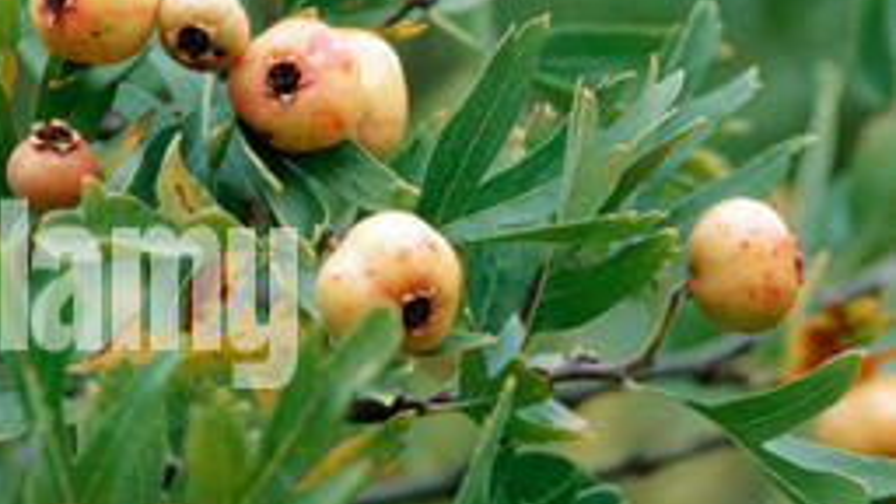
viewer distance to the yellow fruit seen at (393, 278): 33 centimeters
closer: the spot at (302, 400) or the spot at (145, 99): the spot at (302, 400)
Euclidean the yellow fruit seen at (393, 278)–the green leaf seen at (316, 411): 3 centimeters
